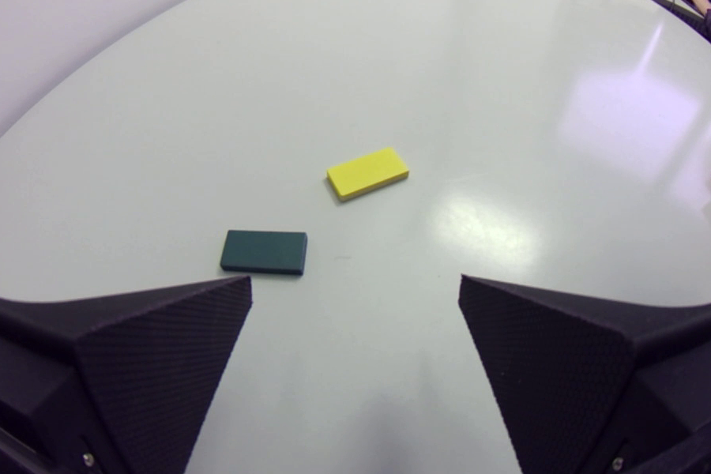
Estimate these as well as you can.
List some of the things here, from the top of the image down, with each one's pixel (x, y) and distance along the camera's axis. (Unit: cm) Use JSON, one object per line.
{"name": "yellow plastic piece", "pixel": [352, 178], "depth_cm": 19.6}
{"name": "dark green block", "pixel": [270, 252], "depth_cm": 17.1}

